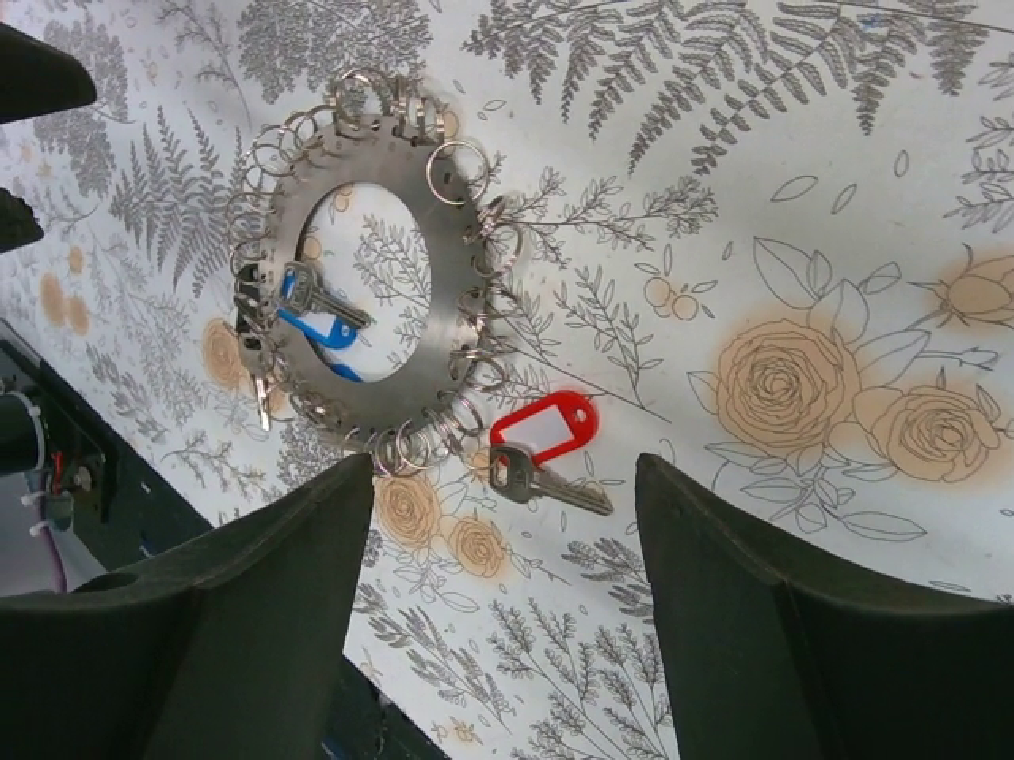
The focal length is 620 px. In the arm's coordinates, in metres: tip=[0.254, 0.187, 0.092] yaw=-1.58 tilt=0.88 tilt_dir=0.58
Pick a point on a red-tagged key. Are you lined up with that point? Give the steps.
Red-tagged key: at (558, 423)
Going straight down, the gripper lands at: (634, 408)
Offset right in the picture ~ -0.028 m
Offset up in the picture ~ -0.009 m
Picture right, in the arm's axes = (cos(yaw), sin(yaw)) = (cos(-1.58), sin(-1.58)) = (-0.009, -1.000)
Picture up, in the arm's axes = (-sin(yaw), cos(yaw)) = (1.000, -0.009)
Move = offset right * picture right + offset up * picture up = -0.028 * (-0.009, -1.000) + (-0.009) * (1.000, -0.009) = (-0.009, 0.028) m
Goal = tip + move = (0.254, 0.187) + (-0.009, 0.028) = (0.245, 0.215) m
Distance to move = sqrt((-0.009)**2 + 0.028**2) = 0.029 m
Lined up (within 0.02 m)? 0.029 >= 0.02, so no
